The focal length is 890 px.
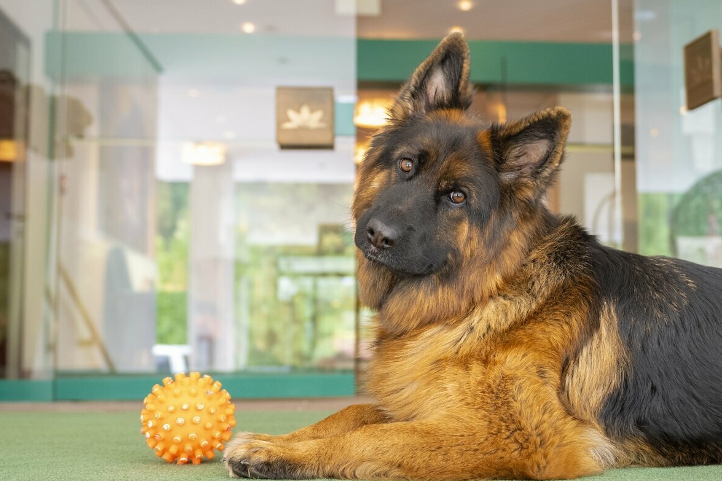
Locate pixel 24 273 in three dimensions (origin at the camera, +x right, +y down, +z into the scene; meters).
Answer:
(-2.54, 0.24, 7.00)

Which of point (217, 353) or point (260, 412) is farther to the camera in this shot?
point (217, 353)

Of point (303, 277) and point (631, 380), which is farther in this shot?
point (303, 277)

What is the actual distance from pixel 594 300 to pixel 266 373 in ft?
14.9

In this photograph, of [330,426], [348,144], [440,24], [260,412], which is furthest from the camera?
[440,24]

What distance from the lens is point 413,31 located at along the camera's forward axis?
333 inches

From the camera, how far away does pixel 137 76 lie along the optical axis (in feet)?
21.7

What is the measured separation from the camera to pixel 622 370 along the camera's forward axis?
2209 mm

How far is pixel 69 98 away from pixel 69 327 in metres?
1.63

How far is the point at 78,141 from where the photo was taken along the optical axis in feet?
21.2

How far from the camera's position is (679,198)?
221 inches

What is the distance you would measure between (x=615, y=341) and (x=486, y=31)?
7.33m

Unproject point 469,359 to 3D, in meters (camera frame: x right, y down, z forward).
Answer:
(0.27, 0.29, 2.20)

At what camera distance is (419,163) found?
92.7 inches

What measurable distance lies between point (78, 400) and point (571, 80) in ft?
19.5

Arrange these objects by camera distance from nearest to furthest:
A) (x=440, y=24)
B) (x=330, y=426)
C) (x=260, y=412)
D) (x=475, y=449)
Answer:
(x=475, y=449), (x=330, y=426), (x=260, y=412), (x=440, y=24)

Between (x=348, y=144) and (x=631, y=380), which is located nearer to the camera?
(x=631, y=380)

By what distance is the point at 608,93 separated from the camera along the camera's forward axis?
346 inches

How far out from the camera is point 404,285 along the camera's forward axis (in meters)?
2.41

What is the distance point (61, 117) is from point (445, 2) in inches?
161

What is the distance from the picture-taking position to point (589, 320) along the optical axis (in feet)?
7.38

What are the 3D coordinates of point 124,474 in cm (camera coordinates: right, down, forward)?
(-56, 55, 218)

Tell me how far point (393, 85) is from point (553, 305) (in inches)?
260
